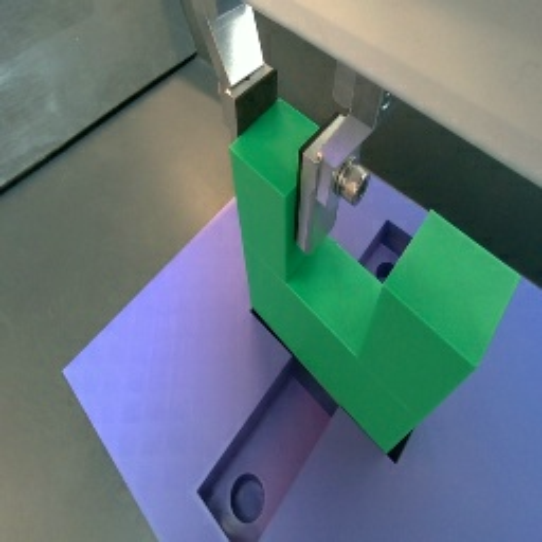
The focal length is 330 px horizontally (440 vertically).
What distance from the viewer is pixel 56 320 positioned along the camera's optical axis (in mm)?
275

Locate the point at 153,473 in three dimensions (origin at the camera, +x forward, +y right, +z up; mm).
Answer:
(170, -58, -79)

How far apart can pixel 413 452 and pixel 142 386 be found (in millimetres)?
151

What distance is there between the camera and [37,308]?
0.924ft

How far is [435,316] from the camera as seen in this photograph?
100mm

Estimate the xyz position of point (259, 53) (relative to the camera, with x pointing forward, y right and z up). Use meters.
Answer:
(0.133, -0.002, 0.066)

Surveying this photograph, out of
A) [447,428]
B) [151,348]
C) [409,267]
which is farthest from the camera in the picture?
[151,348]

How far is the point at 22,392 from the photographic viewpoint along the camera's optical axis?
24.8 cm

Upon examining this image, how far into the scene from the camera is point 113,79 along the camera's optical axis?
1.306 ft

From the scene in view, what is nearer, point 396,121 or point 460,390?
point 460,390

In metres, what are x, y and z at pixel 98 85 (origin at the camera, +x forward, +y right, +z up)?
(0.390, -0.198, 0.165)

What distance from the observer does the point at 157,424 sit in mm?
181

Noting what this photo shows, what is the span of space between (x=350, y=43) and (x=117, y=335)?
0.185m

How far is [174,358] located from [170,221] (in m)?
0.149

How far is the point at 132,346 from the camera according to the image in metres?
0.202

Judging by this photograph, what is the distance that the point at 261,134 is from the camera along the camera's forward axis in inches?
5.30

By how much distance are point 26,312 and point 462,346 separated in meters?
0.321

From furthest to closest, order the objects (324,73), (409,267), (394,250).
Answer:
(324,73) → (394,250) → (409,267)

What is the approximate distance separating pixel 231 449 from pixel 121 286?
0.538 ft

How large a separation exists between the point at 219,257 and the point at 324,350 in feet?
0.323

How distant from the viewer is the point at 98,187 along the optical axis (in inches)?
13.61

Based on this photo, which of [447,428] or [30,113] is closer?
[447,428]
